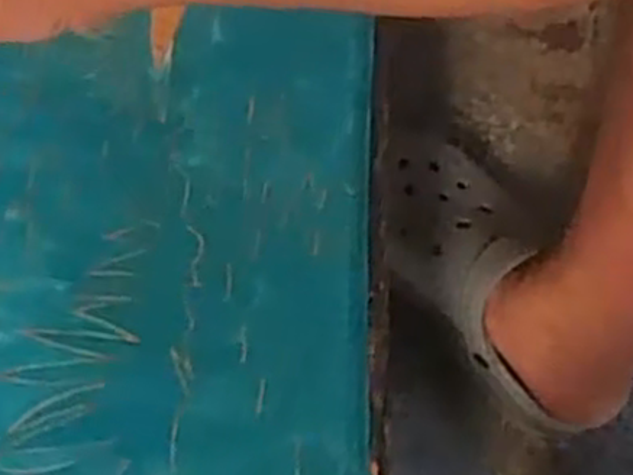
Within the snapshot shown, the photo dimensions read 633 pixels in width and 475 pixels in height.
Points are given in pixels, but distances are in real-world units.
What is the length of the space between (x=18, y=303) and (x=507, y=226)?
39.7 cm

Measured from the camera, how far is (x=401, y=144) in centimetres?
79.3

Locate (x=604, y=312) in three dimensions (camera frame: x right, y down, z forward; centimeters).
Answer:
(18.4, 4.8, 68.6)

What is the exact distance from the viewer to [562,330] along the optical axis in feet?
2.291

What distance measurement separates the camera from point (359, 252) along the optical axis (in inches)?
22.91

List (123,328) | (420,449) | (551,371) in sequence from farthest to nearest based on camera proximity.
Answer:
1. (420,449)
2. (551,371)
3. (123,328)

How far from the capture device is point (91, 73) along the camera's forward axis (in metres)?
0.569

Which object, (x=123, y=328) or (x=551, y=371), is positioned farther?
(x=551, y=371)

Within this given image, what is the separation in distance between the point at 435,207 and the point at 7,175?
1.119 feet

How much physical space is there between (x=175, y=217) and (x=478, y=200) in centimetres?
30.3

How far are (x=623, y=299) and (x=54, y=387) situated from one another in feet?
1.210

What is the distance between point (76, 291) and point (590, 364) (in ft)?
1.208

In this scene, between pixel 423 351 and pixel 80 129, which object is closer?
pixel 80 129

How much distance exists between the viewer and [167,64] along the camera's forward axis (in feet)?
1.923

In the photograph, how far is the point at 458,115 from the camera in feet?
2.750

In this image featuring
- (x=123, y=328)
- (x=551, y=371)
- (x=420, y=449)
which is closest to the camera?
(x=123, y=328)

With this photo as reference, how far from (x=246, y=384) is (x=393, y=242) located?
28.0cm

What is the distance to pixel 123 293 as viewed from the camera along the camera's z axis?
529 millimetres

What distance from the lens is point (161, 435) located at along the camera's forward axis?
510 mm

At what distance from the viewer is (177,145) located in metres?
0.569

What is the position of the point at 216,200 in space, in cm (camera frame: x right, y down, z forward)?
(-5.5, -2.0, 56.3)

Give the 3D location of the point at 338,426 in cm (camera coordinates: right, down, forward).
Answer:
(1.1, 9.8, 54.3)

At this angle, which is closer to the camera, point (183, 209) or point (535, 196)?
point (183, 209)
